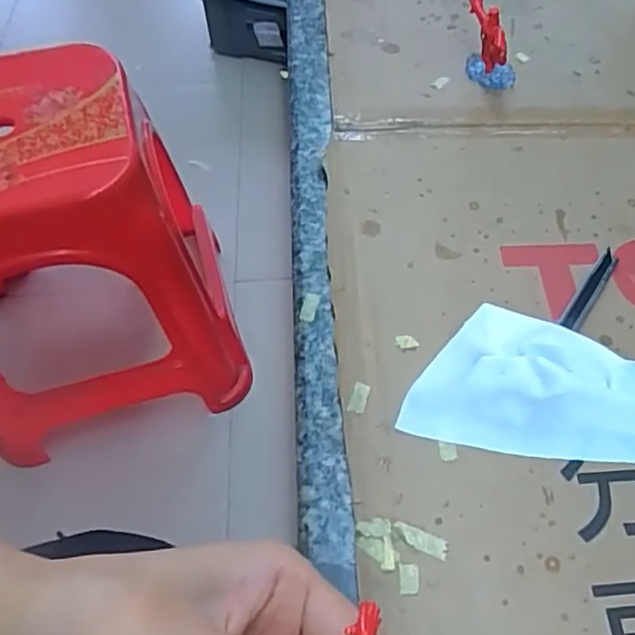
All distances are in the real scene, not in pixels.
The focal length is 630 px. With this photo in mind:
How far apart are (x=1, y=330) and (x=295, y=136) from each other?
1056 millimetres

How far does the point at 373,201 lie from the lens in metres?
0.366

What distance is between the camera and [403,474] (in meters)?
0.286

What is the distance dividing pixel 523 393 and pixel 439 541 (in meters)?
0.075

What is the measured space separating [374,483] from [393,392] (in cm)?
4.4

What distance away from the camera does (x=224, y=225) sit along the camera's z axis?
1394 millimetres

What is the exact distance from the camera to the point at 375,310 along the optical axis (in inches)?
12.95

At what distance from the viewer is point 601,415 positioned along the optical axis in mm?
281

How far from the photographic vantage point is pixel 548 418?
0.281 m

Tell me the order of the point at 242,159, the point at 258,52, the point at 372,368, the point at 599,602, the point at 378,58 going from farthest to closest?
the point at 258,52 > the point at 242,159 > the point at 378,58 > the point at 372,368 > the point at 599,602

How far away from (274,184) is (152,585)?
1303mm

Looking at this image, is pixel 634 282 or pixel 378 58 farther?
pixel 378 58

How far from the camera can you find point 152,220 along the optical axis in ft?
2.597

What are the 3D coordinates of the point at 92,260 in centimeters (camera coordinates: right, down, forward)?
(-26.4, -7.1, 79.7)

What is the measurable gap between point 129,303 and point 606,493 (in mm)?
1138

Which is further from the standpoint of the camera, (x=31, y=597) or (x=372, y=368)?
(x=372, y=368)

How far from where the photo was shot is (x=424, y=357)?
315mm

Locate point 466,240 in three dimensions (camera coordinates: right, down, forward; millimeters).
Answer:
(86, -44, 351)

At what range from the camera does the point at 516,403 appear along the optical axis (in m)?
0.284

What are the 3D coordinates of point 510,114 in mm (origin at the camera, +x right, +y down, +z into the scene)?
(129, -135, 400)

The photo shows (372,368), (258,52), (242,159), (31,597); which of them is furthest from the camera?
(258,52)

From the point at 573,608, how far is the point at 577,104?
1.041 feet
